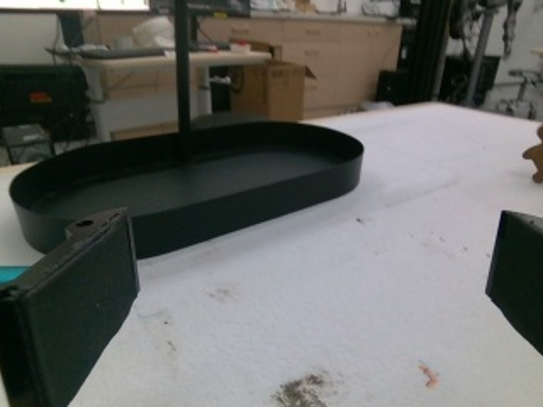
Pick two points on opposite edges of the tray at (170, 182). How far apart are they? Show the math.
Actual size: about 25.2 cm
Opposite edges: (17, 215), (360, 167)
Size in pixels = sqrt((360 - 17)^2 + (215 - 167)^2) = 346 px
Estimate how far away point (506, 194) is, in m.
0.336
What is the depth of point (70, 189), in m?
0.311
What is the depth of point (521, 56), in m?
3.706
